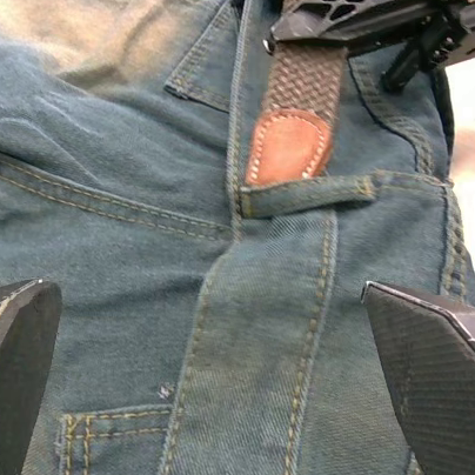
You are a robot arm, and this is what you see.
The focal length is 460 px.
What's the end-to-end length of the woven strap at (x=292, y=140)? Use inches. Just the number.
2.5
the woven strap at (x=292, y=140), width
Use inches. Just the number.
1.2
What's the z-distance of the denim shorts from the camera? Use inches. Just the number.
8.2
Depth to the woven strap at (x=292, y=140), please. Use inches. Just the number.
7.9
